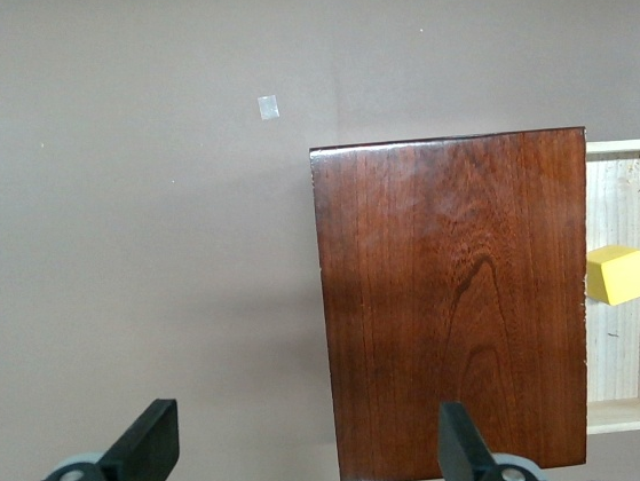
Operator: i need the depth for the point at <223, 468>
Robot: 0.685 m
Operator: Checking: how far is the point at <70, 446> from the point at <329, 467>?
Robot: 0.399 m
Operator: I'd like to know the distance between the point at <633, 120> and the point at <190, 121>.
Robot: 0.617 m
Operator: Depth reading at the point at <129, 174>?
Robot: 0.632 m
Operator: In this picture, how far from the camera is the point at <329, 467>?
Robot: 0.680 m
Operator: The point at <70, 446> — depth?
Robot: 0.687 m
